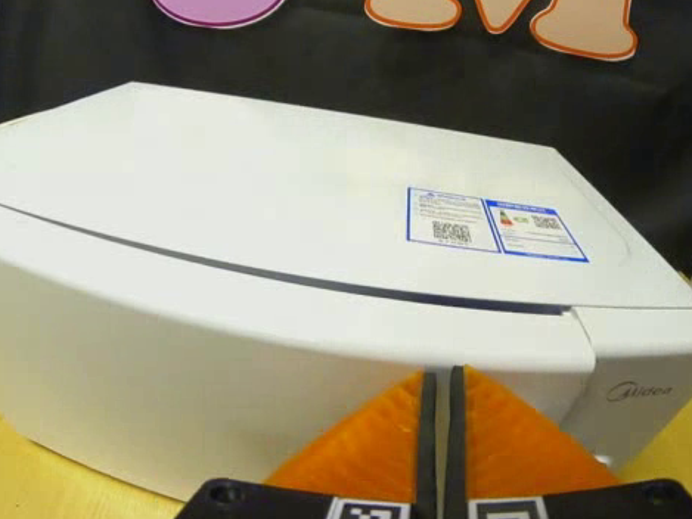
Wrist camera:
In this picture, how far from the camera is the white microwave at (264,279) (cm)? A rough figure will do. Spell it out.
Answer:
Sixteen centimetres.
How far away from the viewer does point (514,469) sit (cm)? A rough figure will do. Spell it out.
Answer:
Nine centimetres.
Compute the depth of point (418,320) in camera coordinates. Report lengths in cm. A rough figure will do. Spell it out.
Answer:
Fifteen centimetres.
